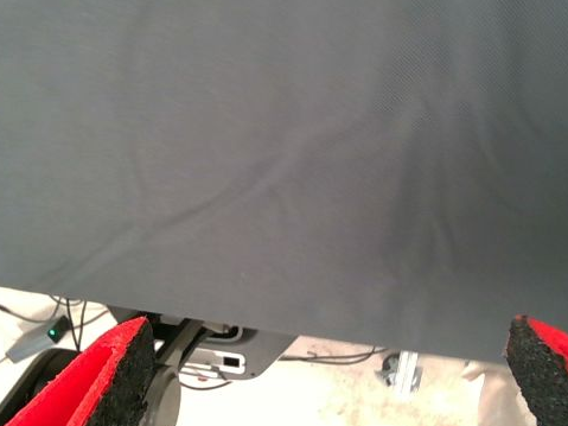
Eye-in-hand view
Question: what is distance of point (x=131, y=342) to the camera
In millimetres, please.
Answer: Approximately 83 mm.

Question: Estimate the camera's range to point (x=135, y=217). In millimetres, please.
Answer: Roughly 260 mm.

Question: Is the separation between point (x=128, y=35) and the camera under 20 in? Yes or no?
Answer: Yes.

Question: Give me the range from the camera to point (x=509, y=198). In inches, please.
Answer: 8.8 in from the camera.

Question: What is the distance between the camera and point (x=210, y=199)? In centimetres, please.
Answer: Roughly 25.0 cm from the viewpoint.

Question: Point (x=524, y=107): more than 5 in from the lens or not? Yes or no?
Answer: Yes.

